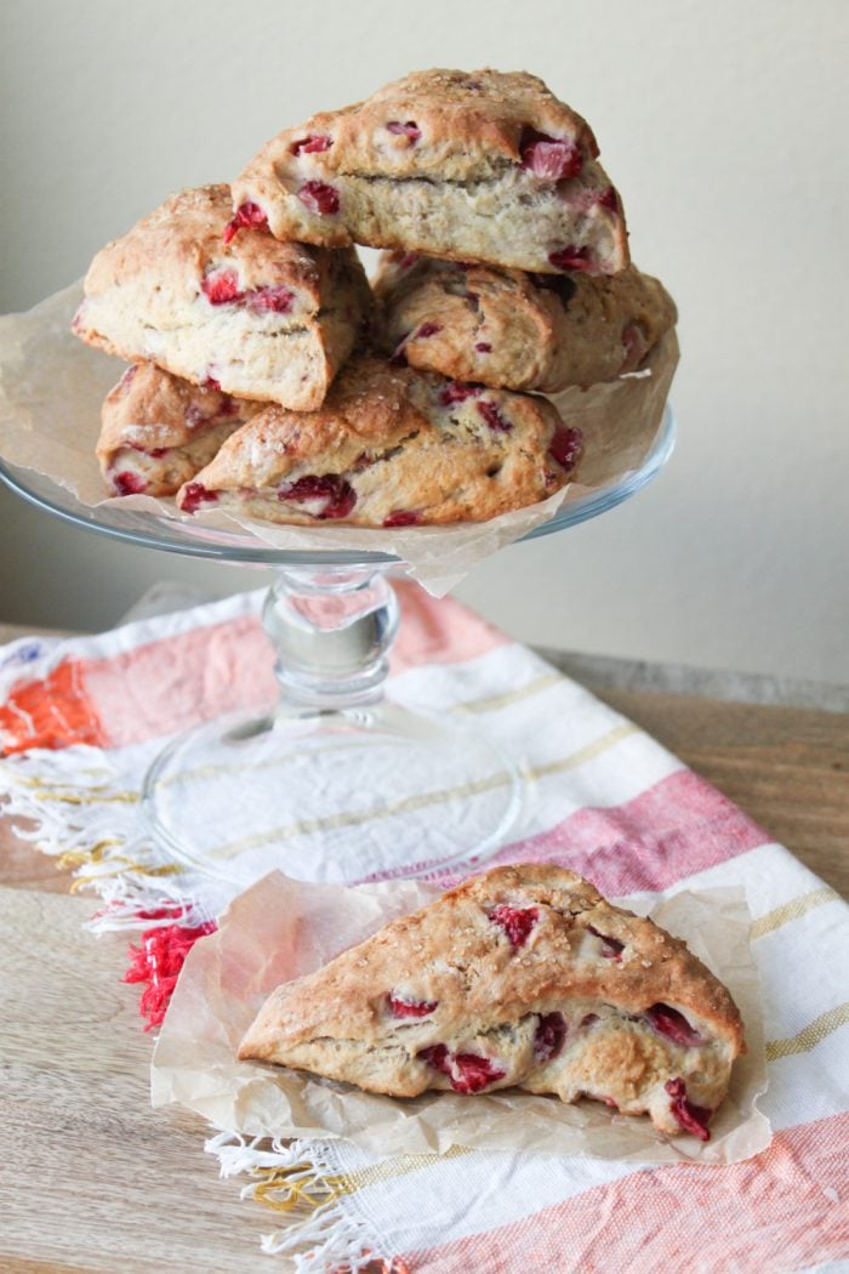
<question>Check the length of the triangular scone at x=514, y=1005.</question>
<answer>4.3 inches</answer>
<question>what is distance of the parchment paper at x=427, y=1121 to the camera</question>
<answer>22.4 inches</answer>
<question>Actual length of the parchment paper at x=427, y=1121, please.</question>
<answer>5.7 inches</answer>
